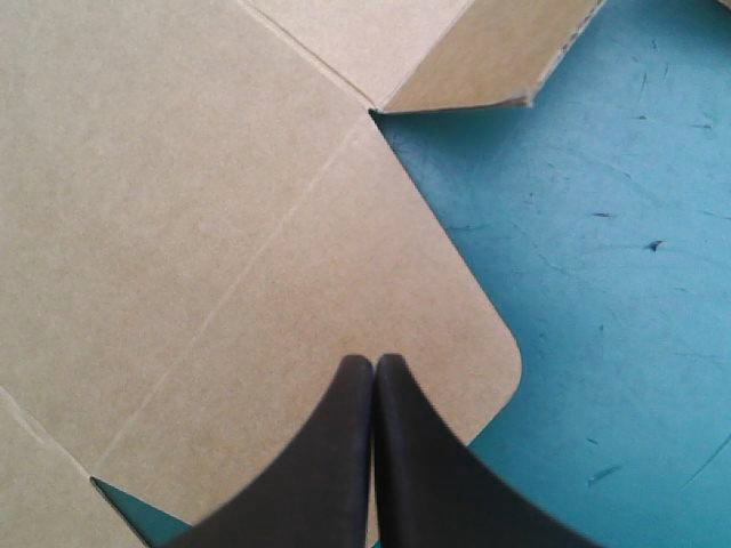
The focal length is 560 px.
- Between the spot at (249, 475) and the spot at (370, 397), what's closest to the camera? Tell me briefly.
- Pretty sure it's the spot at (370, 397).
- Depth to the spot at (415, 174), please. (in cm) A rough figure will do. Tell me briefly.
- About 20 centimetres from the camera.
- Is the spot at (82, 280) nearer than 17 centimetres to the camera or not? Yes or no?
- no
- Estimate depth: the spot at (112, 429). (in cm) A rough figure will do. Tell me briefly.
- Close to 22 centimetres.
- Depth to the spot at (673, 82), please. (in cm) A rough figure will do. Tell me briefly.
- The depth is 19 centimetres.
- What's the range from the camera to the spot at (538, 344)? (in cm) A rough figure will do. Tell me briefly.
- I'd say 20 centimetres.
- Compute the norm of the vector from the spot at (112, 429) to the spot at (415, 174). (in cm) A rough figure will do. Tell me briefly.
- Approximately 15 centimetres.
